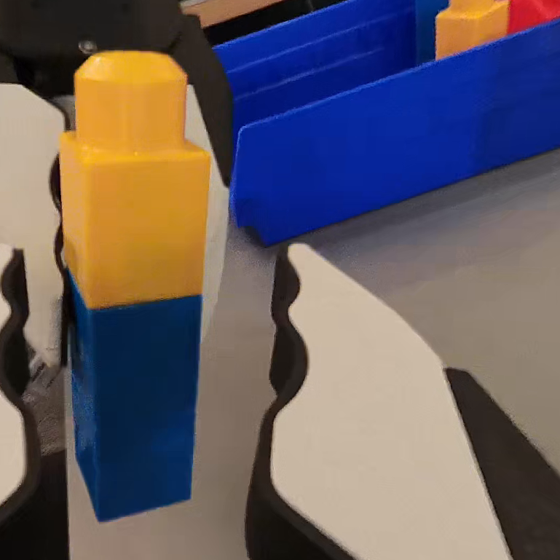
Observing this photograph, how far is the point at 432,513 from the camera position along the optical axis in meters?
0.074

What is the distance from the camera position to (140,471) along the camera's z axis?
0.558ft

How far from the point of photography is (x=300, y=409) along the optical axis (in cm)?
8.5

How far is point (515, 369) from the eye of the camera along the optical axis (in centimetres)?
32.6

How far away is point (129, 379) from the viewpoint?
155 millimetres

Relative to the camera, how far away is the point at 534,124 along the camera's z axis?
0.471 metres

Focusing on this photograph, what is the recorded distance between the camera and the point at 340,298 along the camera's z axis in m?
0.111

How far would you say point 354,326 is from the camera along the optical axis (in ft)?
0.343
